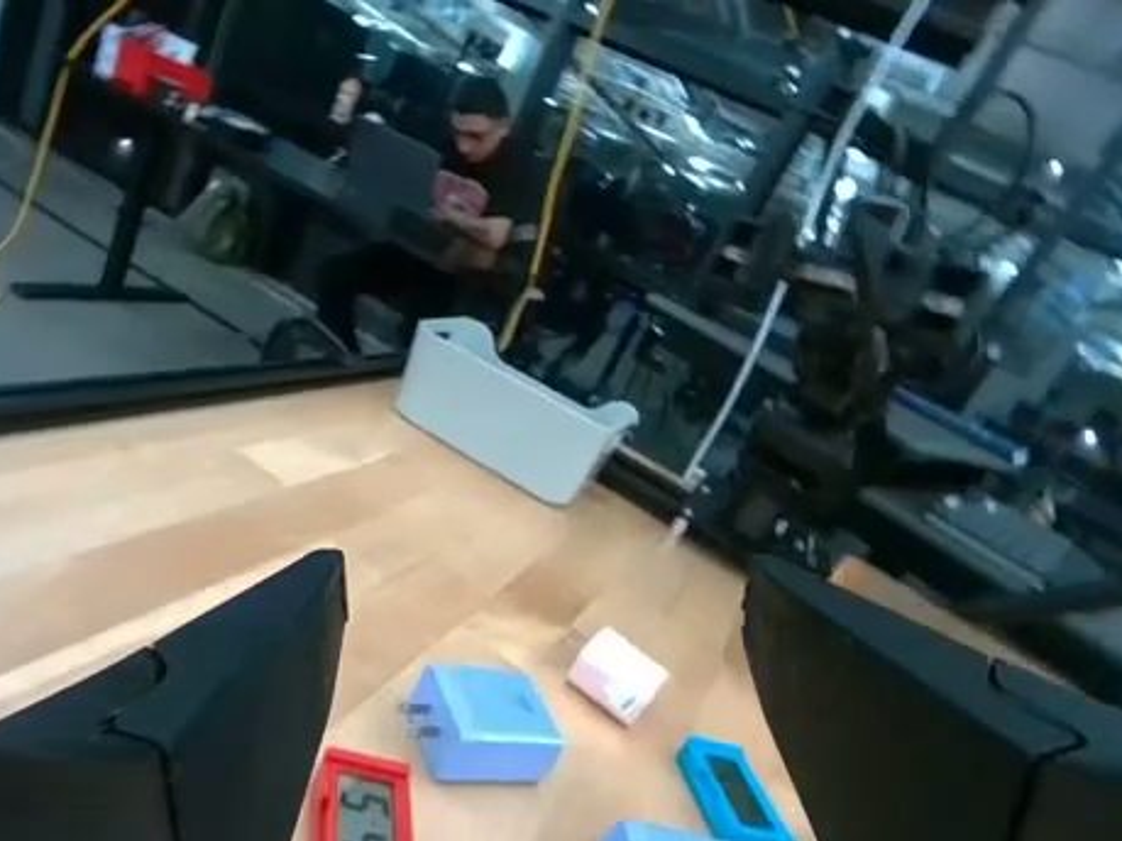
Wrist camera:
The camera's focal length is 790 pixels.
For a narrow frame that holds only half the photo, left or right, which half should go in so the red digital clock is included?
left
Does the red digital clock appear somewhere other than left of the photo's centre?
no
